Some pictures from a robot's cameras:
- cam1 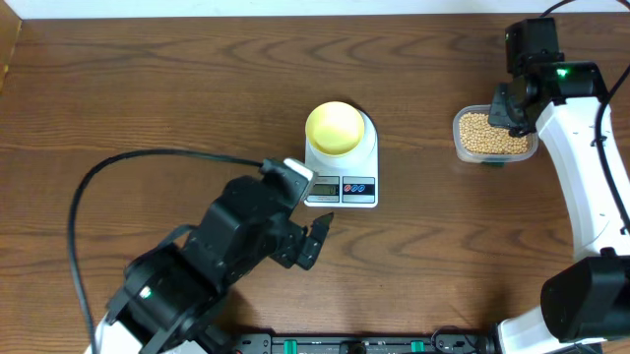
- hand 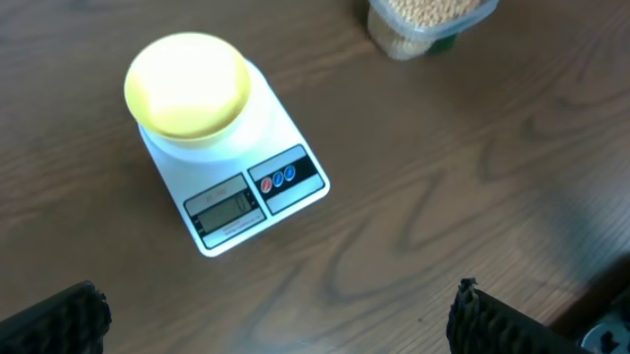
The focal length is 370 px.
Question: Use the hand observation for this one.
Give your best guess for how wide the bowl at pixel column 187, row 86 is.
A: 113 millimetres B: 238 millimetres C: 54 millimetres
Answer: A

